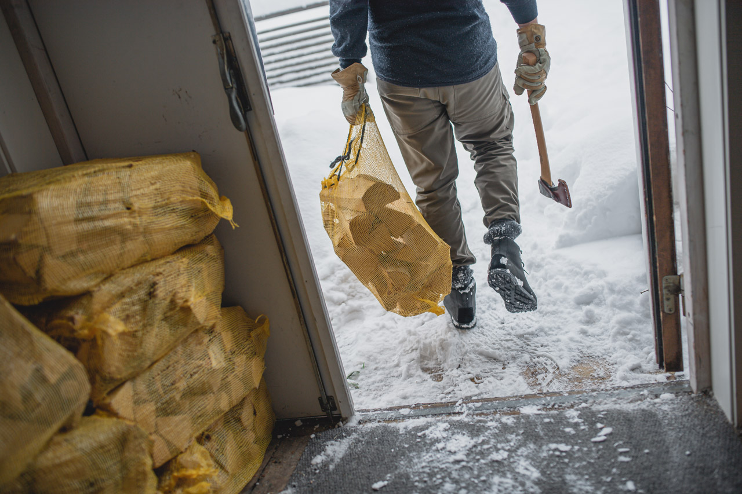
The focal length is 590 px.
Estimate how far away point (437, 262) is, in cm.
169.6
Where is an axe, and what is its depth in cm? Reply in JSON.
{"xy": [544, 157], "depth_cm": 203.3}
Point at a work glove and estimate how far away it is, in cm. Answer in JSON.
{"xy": [537, 70], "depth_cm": 192.5}
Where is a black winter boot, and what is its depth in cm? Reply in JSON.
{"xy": [508, 267], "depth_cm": 188.4}
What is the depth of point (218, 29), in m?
1.41
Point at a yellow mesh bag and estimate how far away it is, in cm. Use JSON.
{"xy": [382, 226], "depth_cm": 168.2}
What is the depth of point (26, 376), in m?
1.09
